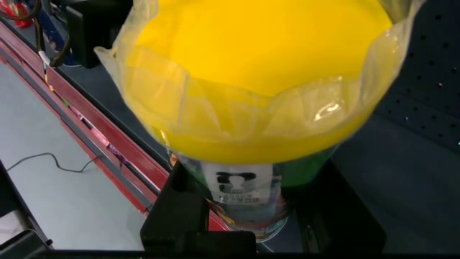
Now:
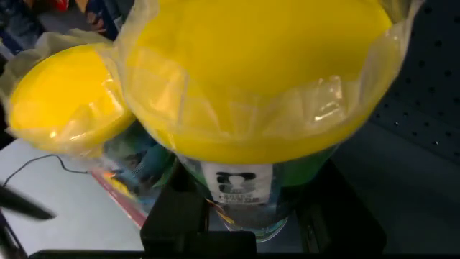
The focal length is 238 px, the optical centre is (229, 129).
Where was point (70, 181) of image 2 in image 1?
[64, 180]
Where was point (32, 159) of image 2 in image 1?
[27, 157]
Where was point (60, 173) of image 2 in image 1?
[54, 171]
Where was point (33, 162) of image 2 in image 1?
[27, 160]
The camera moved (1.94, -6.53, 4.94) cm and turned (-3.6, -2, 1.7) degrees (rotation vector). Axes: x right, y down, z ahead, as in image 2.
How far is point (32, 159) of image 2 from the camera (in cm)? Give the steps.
Match in image 1: (27, 157)
Lens distortion: small
Without the rotation = (27, 157) rotated by (3.6, 2, -1.7) degrees = (43, 147)
Disparity in y = 147 - 159 = -12 px
Pixels from centre = 147 - 129 = 18 px
Depth = (focal length * move down - pixels from centre * move ahead) / disparity = (238 * (-6.53) - 18 * 4.94) / (-12) = (-1554.14 - 88.92) / (-12) = -1643.06 / (-12) = 136.9 cm
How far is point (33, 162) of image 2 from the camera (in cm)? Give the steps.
Match in image 1: (27, 160)
Lens distortion: small
Without the rotation = (27, 160) rotated by (3.6, 2, -1.7) degrees = (43, 150)
Disparity in y = 150 - 162 = -12 px
Pixels from centre = 150 - 129 = 21 px
Depth = (focal length * move down - pixels from centre * move ahead) / disparity = (238 * (-6.53) - 21 * 4.94) / (-12) = (-1554.14 - 103.74) / (-12) = -1657.88 / (-12) = 138.2 cm
